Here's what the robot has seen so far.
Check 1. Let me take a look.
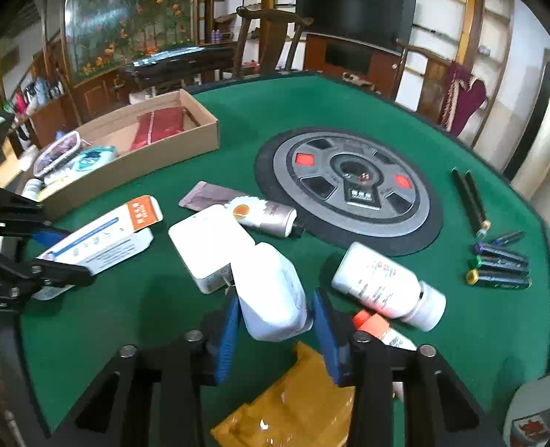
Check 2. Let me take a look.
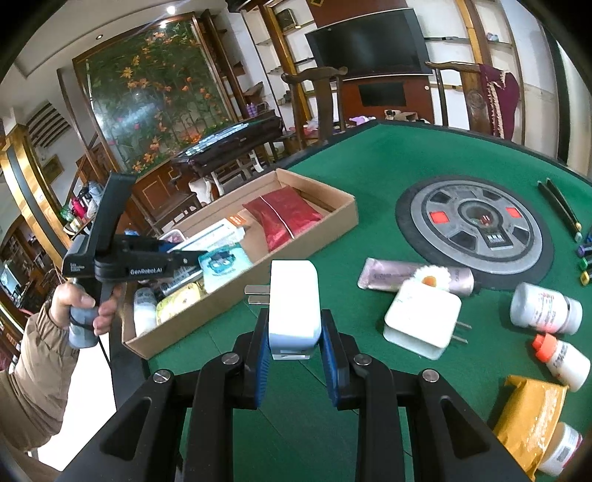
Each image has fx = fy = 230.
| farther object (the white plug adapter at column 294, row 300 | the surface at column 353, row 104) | the surface at column 353, row 104 |
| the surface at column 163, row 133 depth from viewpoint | 231.9 cm |
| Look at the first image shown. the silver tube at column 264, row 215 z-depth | 16.9 cm |
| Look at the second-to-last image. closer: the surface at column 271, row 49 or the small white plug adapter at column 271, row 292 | the small white plug adapter at column 271, row 292 |
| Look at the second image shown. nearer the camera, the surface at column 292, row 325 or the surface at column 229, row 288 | the surface at column 292, row 325 |
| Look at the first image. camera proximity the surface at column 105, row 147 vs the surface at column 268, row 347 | the surface at column 268, row 347 |
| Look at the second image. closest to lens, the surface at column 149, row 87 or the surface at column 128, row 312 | the surface at column 128, row 312 |
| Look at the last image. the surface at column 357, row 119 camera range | 207.5 cm |
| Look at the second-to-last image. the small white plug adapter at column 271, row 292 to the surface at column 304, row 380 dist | 4.8 cm |
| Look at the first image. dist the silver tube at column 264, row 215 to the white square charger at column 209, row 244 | 4.8 cm |
